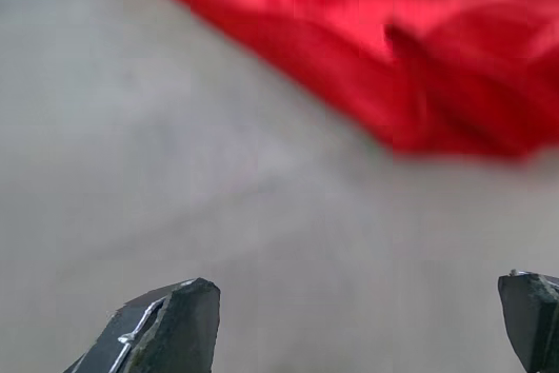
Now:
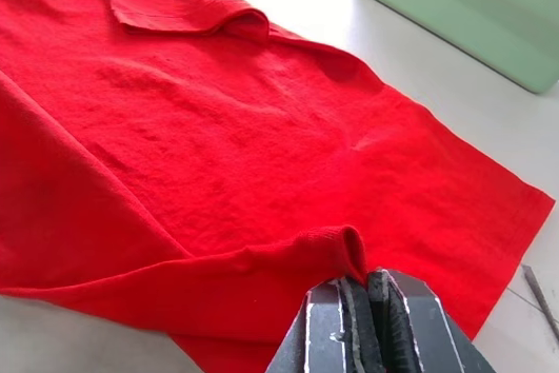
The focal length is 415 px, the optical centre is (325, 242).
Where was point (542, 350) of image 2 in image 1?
out of view
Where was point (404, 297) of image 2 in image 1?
on the gripper
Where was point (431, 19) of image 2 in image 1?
out of view
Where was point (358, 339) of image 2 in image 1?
on the gripper
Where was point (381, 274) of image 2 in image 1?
on the gripper
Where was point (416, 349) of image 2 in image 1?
on the gripper
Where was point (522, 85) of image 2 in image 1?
out of view
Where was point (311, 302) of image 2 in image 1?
on the gripper
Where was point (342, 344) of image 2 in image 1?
on the gripper
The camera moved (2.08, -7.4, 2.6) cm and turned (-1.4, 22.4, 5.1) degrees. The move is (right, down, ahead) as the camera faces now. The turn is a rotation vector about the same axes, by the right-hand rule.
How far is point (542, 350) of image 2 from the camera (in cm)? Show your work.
Same point in image 1: out of view, so can't triangulate
Depth by eye ~ 19.7 cm
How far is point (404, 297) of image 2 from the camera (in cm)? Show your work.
Same point in image 1: it moves with the camera, so can't triangulate
Depth by eye ~ 7.5 cm
